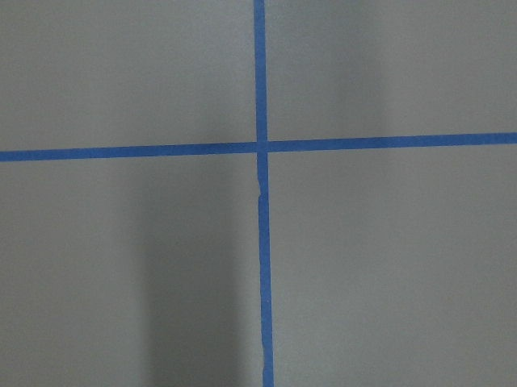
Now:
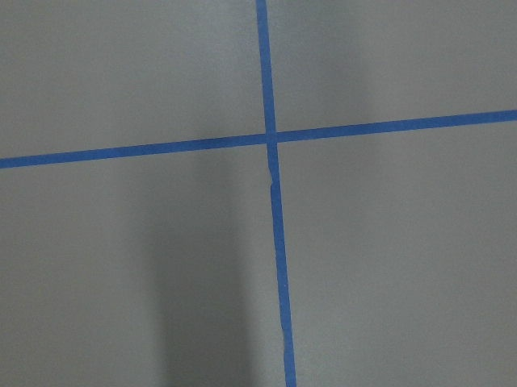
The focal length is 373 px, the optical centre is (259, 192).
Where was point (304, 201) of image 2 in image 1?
[293, 214]
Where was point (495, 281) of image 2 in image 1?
[484, 308]
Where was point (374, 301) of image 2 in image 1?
[359, 320]
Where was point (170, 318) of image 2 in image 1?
[149, 327]
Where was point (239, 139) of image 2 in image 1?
[229, 146]
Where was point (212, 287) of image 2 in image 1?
[194, 297]
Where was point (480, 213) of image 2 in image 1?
[474, 236]
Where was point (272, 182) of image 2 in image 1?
[261, 193]
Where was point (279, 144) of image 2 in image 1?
[269, 154]
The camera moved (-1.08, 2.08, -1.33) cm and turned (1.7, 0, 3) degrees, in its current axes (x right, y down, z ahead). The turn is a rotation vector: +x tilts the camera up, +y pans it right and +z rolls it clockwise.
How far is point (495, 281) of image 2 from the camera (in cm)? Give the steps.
Match in image 1: (484, 308)
Lens distortion: small
Without the rotation = (484, 308) rotated by (-1.7, 0, -3) degrees = (492, 308)
Shift in y = 308 - 281 = 27 px
Pixels from centre = 308 - 192 = 116 px
Depth = (focal length · move down - pixels from centre · move ahead) / shift = (373 · 2.08 - 116 · (-1.33)) / 27 = (775.84 - (-154.28)) / 27 = 930.12 / 27 = 34.4 cm
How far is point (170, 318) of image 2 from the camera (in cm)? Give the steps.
Match in image 1: (149, 327)
Lens distortion: small
Without the rotation = (149, 327) rotated by (-1.7, 0, -3) degrees = (155, 345)
Shift in y = 345 - 318 = 27 px
Pixels from centre = 345 - 192 = 153 px
Depth = (focal length · move down - pixels from centre · move ahead) / shift = (373 · 2.08 - 153 · (-1.33)) / 27 = (775.84 - (-203.49)) / 27 = 979.33 / 27 = 36.3 cm
